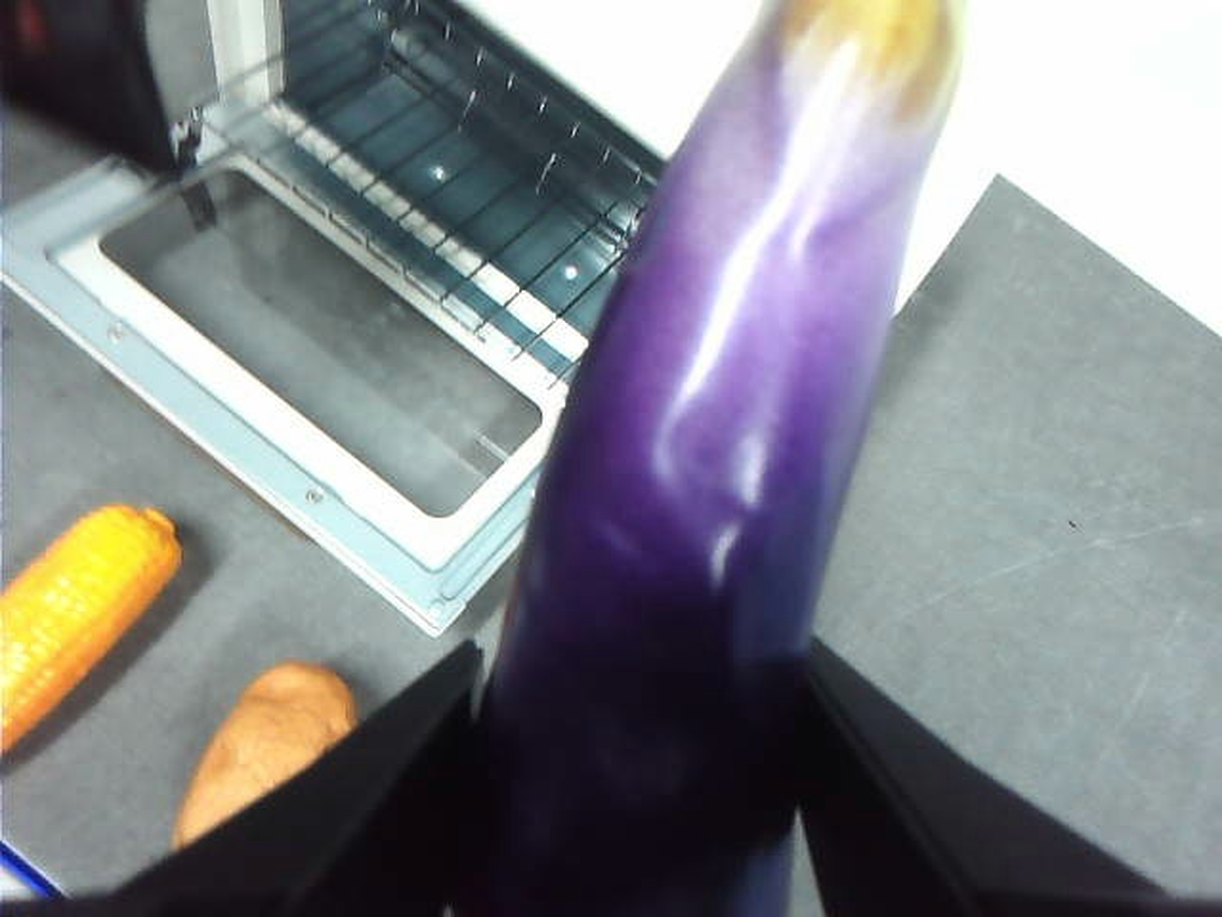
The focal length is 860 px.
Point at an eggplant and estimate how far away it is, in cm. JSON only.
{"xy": [707, 518], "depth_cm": 8.4}
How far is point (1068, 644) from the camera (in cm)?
54.2
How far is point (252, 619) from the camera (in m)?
0.399
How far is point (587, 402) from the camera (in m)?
0.089
